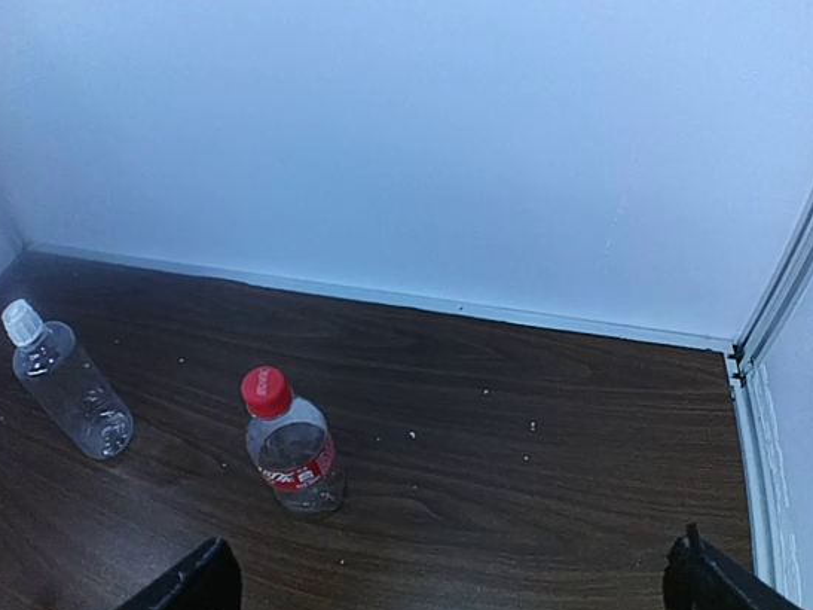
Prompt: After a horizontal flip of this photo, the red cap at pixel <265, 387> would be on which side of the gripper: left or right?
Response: right

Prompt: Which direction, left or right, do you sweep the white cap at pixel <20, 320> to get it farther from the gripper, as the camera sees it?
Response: left

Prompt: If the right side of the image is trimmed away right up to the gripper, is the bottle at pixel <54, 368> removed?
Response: no

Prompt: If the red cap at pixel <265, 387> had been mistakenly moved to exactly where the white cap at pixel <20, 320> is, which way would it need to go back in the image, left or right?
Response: right

